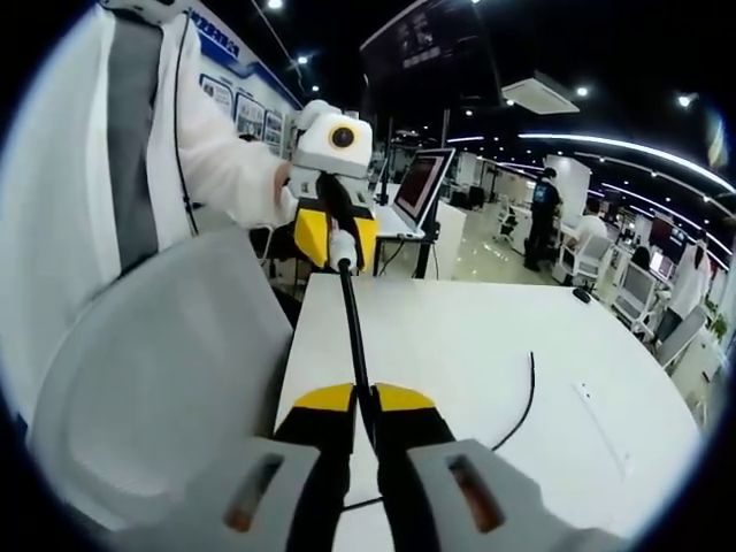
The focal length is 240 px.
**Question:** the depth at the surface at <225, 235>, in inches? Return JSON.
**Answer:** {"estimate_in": 12.7}

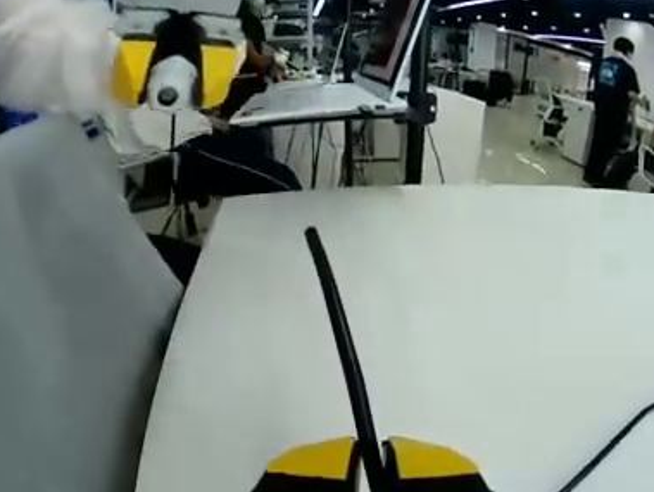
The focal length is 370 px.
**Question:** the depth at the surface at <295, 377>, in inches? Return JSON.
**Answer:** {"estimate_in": 10.6}

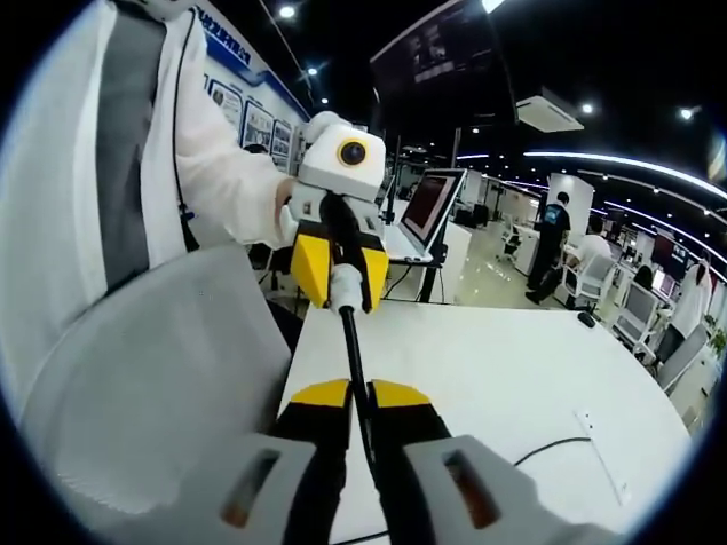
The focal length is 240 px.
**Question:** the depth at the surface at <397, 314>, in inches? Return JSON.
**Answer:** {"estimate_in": 24.2}

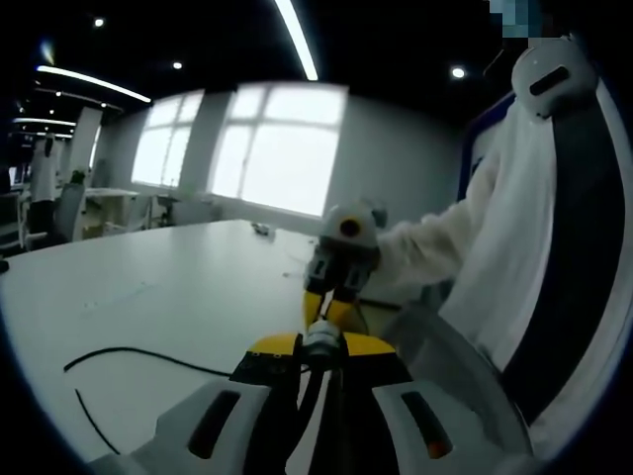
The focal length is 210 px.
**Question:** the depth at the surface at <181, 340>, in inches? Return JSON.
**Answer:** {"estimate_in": 13.5}

